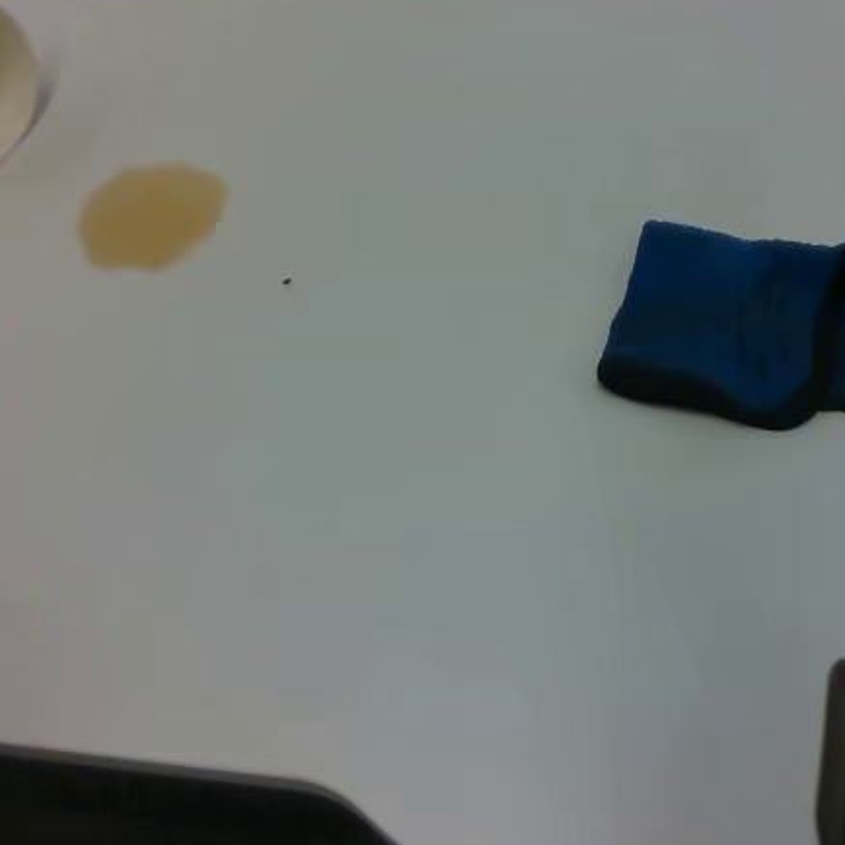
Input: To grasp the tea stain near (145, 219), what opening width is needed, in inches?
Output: 2.8 in
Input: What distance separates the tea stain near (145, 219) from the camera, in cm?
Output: 62.2 cm
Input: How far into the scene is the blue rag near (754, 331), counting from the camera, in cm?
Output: 57.2 cm
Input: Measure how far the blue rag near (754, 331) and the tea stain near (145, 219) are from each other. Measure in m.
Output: 0.319 m
